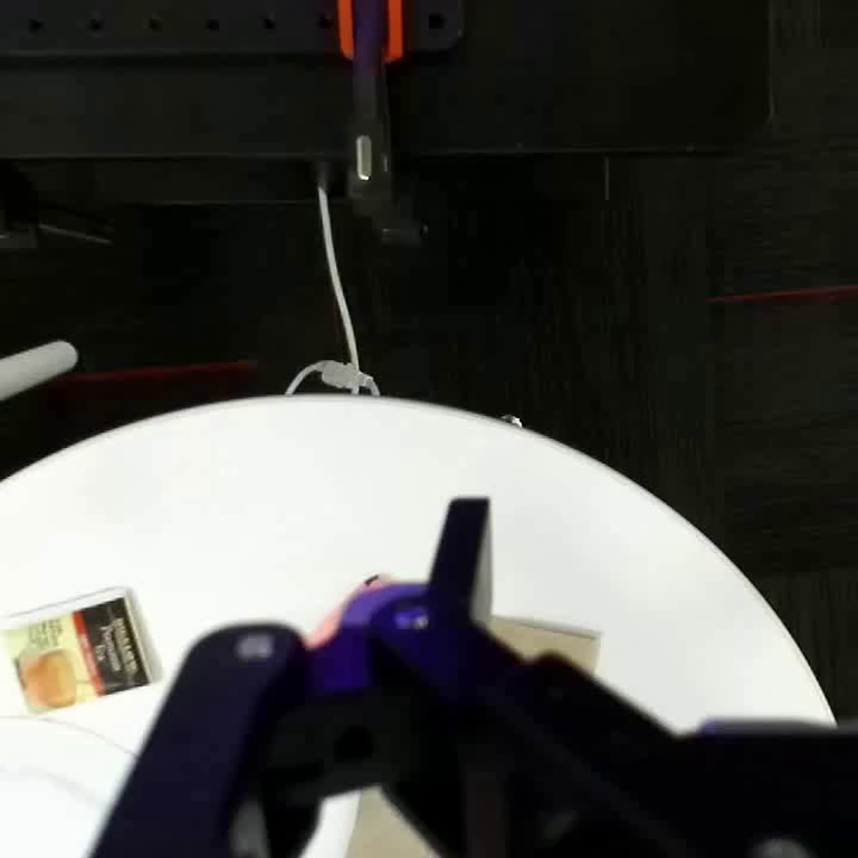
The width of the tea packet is 0.062 metres.
